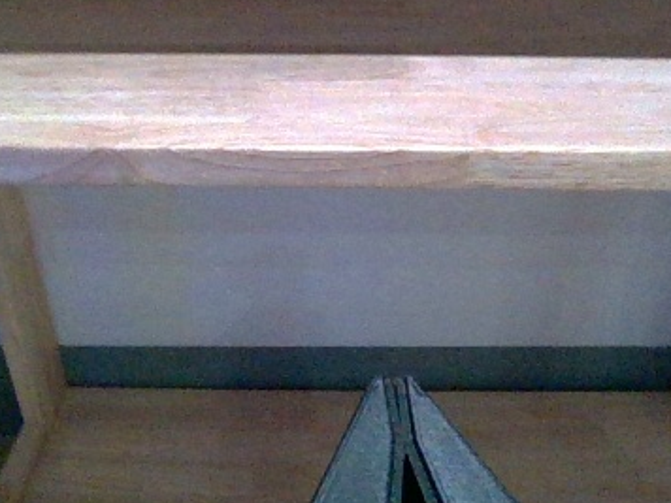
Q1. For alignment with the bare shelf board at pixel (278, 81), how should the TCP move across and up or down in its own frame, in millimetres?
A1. 32 left / 46 down

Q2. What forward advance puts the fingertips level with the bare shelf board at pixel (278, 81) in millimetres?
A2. 272

